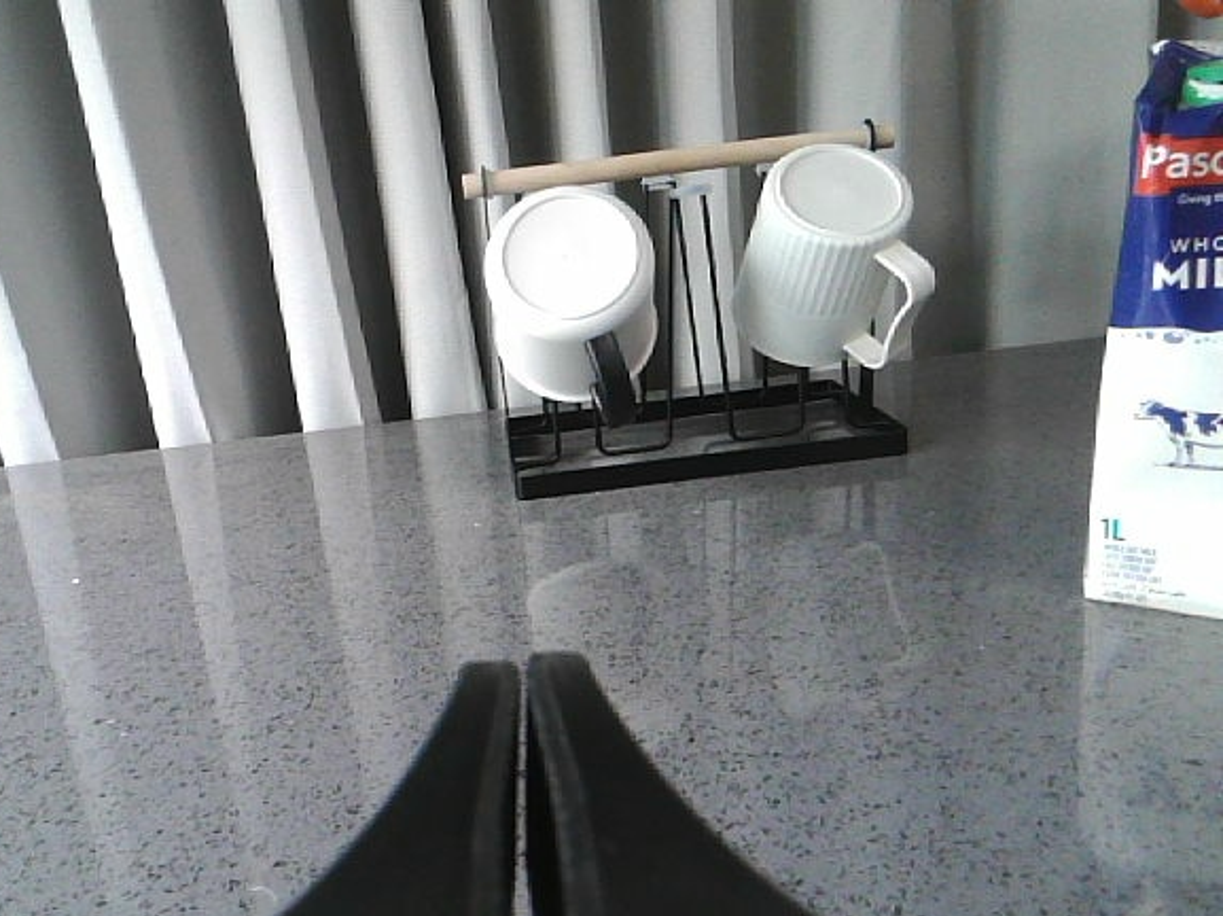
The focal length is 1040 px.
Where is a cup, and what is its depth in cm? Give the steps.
Pixel: (834, 210)
Edges: (814, 364), (870, 153)
Span in the image = √((870 - 814)² + (364 - 153)²) = 218 px
Real span ≈ 11.7 cm
Depth = focal length · real span / span in the image = 1040 · 11.7 / 218 = 55.8 cm
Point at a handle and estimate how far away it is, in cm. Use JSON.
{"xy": [899, 259], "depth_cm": 53.0}
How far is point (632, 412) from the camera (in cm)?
54.4
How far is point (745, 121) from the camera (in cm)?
76.8
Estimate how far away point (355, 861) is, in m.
0.074
